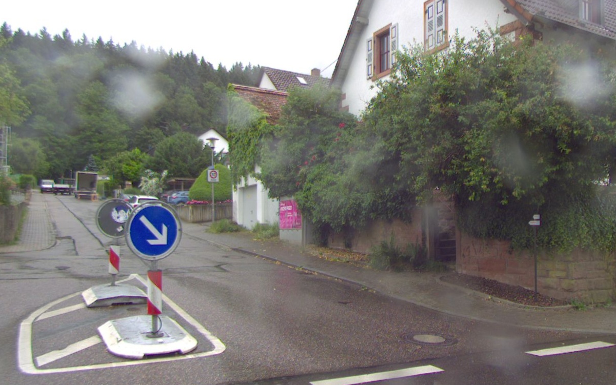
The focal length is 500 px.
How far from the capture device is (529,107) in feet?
28.5

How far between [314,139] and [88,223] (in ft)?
41.3

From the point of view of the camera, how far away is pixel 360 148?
1060 centimetres

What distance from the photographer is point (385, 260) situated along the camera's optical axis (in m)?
12.6

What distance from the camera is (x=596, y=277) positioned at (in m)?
9.57

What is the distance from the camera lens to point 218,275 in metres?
6.19

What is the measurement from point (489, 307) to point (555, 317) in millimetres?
1094

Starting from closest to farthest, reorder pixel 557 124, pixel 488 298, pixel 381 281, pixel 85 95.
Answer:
pixel 85 95 → pixel 557 124 → pixel 488 298 → pixel 381 281

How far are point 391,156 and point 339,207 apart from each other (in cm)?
449

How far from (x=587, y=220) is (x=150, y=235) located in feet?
26.1

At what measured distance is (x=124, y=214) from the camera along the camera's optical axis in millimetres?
5949

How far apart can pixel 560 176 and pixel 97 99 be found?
26.8 feet

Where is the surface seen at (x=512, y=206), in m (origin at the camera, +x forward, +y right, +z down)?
(10.34, 4.31, 0.29)

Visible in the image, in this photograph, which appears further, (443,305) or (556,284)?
(556,284)

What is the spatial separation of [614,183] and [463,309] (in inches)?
197

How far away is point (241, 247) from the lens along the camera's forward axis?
6.36 meters

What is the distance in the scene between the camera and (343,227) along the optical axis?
16.1 meters

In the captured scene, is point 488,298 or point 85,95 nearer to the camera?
point 85,95

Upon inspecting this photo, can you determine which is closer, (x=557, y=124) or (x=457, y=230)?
(x=557, y=124)

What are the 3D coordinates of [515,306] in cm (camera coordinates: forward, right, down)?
(874, 373, 197)

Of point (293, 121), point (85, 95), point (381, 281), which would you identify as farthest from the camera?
point (293, 121)

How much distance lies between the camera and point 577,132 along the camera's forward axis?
29.1 feet

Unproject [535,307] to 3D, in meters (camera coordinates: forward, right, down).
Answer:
(9.07, 4.25, 2.07)
